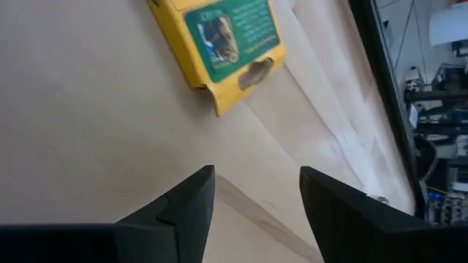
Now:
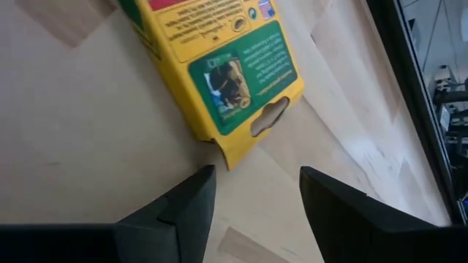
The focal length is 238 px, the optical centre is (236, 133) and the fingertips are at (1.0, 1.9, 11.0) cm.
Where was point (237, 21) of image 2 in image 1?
out of view
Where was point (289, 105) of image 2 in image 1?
[272, 67]
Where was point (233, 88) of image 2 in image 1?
[223, 42]
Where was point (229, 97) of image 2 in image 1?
[220, 50]
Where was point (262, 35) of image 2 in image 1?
out of view
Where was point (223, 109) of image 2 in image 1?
[214, 59]
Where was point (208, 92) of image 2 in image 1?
[201, 41]
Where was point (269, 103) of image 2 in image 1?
[255, 61]
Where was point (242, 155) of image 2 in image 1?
[230, 106]
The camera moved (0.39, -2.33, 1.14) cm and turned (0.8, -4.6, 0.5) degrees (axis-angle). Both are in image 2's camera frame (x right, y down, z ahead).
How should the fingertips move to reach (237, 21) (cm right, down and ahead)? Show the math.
Same point in image 1: out of view, so can't triangulate
Estimated depth: about 10.7 cm
Right of the camera = (x - centre x) * depth / focal length = (237 - 236) * 10.7 / 238 = 0.0 cm
Down from the camera = (y - centre y) * depth / focal length = (21 - 133) * 10.7 / 238 = -5.0 cm
Offset = (right, down, depth) - fingertips = (0.0, -5.0, 10.7) - (1.0, 1.9, 11.0) = (-1.0, -6.9, -0.3) cm
Between the fingers? no
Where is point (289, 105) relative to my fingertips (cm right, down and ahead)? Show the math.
Same point in image 1: (272, 67)
Lens distortion: small
Corrected for the turn = (272, 67) rotated by (-0.8, 4.6, -0.5) degrees = (291, 69)
Parallax in y = 69 - 105 = -36 px
Pixels from centre = 69 - 133 = -64 px
Depth = (focal length * move down - pixels from centre * move ahead) / parallax = (238 * (-2.33) - (-64) * 1.14) / (-36) = (-554.54 - (-72.96)) / (-36) = -481.58 / (-36) = 13.4 cm
Right of the camera = (x - centre x) * depth / focal length = (289 - 236) * 13.4 / 238 = 3.0 cm
Down from the camera = (y - centre y) * depth / focal length = (105 - 133) * 13.4 / 238 = -1.6 cm
Offset = (right, down, depth) - fingertips = (3.0, -1.6, 13.4) - (1.0, 1.9, 11.0) = (2.0, -3.5, 2.4) cm
Between the fingers? no
